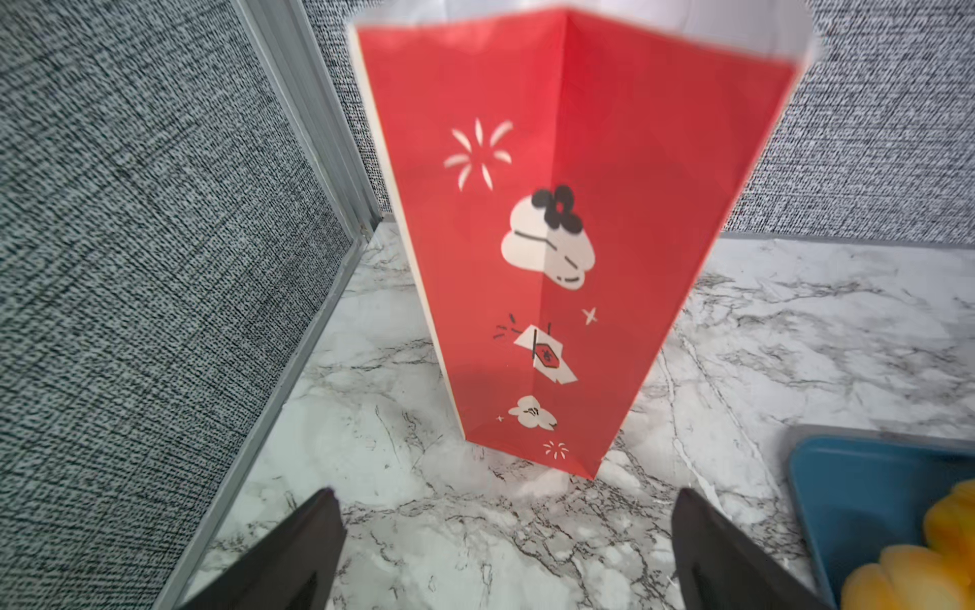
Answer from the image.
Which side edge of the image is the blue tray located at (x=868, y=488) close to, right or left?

Right.

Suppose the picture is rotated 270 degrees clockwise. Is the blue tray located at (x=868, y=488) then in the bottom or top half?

Top.

